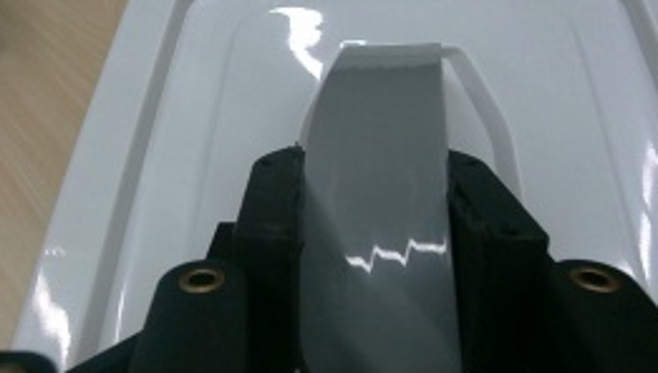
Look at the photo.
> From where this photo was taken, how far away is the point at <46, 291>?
0.119 m
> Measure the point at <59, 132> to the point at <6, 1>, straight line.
0.132 m
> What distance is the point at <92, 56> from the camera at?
0.335 m
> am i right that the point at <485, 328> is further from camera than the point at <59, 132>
No
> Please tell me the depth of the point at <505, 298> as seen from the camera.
0.077 m
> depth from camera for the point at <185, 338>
0.061 m
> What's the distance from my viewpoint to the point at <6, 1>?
0.367 m
